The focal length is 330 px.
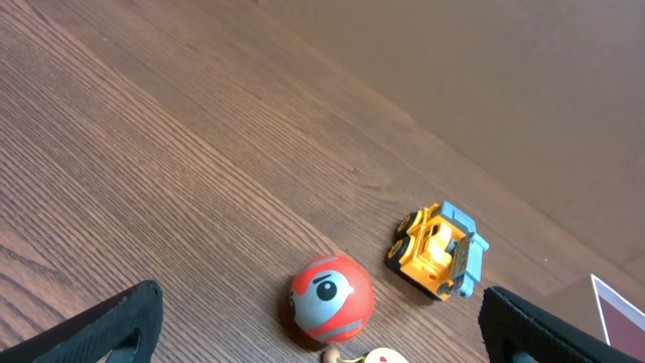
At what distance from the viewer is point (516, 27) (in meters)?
0.470

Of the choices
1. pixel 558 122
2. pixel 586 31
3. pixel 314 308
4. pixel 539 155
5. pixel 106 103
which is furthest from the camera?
pixel 539 155

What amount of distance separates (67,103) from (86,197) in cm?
10.4

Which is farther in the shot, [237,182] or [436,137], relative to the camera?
[436,137]

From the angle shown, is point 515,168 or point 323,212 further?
point 515,168

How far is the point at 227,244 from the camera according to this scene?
0.845 ft

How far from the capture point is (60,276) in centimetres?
19.3

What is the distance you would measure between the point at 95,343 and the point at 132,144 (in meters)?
0.251

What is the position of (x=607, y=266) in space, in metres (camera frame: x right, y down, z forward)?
(0.476, 0.142, 0.545)

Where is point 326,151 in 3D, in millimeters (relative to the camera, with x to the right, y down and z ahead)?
(2, -37, 403)

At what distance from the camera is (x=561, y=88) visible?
481mm

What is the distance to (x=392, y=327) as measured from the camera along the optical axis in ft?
0.904

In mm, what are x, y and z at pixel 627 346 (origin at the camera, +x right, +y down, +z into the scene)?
(286, 155, 308)

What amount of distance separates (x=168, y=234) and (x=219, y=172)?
79 millimetres

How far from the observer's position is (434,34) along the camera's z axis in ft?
1.700

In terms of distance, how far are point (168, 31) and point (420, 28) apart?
0.375 m

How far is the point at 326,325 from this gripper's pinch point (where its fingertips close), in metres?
0.123

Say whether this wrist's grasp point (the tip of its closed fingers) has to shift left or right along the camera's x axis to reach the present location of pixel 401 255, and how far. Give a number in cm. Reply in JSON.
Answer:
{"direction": "right", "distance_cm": 7.2}

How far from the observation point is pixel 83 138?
26.2cm

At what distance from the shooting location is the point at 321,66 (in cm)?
57.0

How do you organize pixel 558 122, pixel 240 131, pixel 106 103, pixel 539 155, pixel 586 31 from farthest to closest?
pixel 539 155
pixel 558 122
pixel 586 31
pixel 240 131
pixel 106 103

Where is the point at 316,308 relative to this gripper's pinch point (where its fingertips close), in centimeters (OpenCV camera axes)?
(-0.4, 4.5, 11.0)

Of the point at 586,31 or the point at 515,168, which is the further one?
the point at 515,168

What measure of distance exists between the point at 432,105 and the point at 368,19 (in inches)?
7.18

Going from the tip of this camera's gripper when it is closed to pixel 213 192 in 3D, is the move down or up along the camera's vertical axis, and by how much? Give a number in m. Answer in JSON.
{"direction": "up", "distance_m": 0.025}

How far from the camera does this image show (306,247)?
292 millimetres

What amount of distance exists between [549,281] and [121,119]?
539 mm
